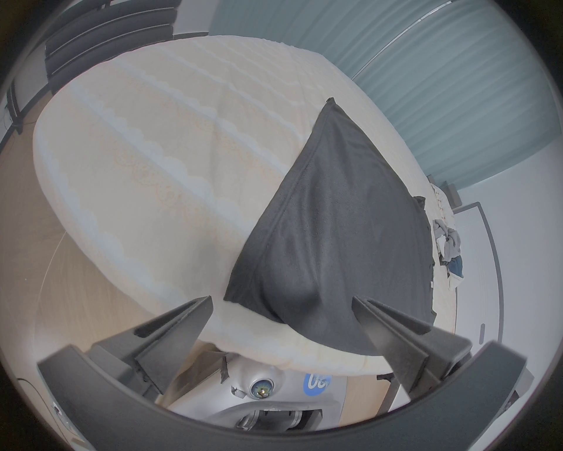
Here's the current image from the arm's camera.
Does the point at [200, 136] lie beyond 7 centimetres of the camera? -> yes
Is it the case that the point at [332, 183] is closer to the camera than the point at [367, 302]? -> no
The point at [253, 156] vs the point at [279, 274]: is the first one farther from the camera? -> yes
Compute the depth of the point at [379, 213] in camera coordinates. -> about 23.3 centimetres
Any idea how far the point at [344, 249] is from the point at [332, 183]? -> about 8.4 centimetres
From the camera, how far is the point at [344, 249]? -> about 16.3 centimetres
